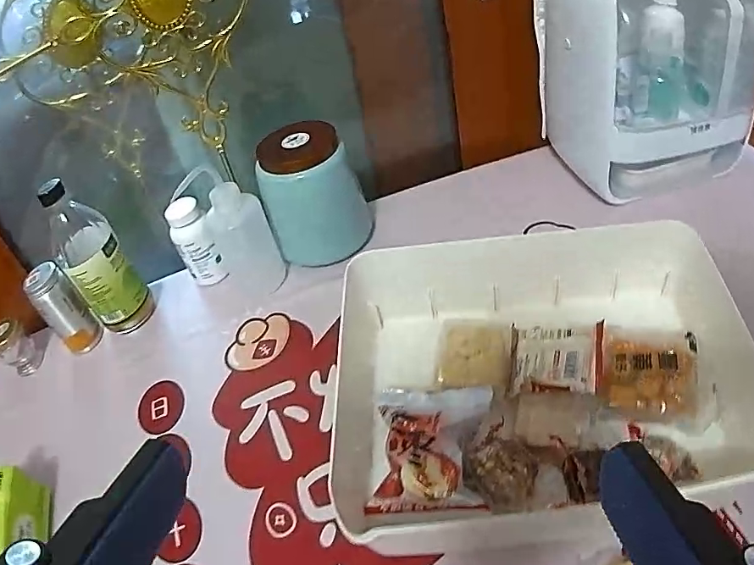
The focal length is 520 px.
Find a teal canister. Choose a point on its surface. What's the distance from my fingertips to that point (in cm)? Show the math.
Where the fingertips would meet: pixel (385, 437), depth: about 13.1 cm
Teal canister: pixel (317, 207), depth: about 52.2 cm
Forward = object depth - fingertip depth = 52.2 - 13.1 = 39.1 cm
Right of the fingertips: about -7.0 cm
Down from the fingertips: about -13.1 cm
Distance = sqrt(forward^2 + right^2 + down^2) = sqrt(39.1^2 + (-7.0)^2 + (-13.1)^2) = 41.8 cm
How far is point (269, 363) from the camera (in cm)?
49.9
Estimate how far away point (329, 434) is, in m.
0.434
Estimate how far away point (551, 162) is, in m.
0.646
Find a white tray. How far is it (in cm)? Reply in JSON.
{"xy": [628, 275], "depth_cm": 45.7}
